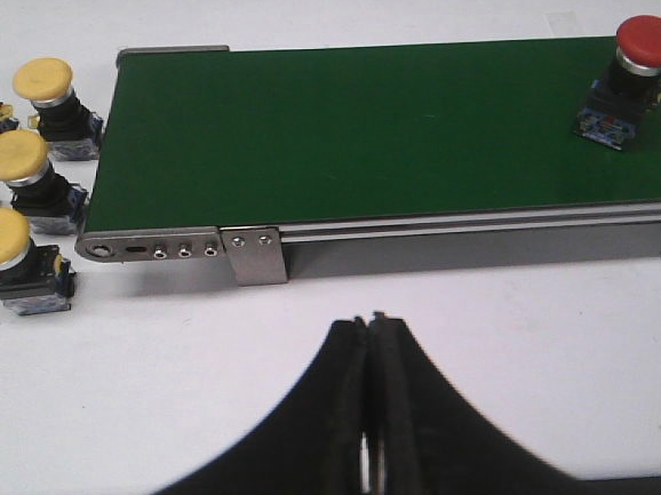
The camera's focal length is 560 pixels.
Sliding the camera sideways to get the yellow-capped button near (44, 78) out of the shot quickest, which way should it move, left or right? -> Right.
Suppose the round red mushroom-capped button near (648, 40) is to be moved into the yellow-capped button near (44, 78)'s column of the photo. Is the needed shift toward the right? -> No.
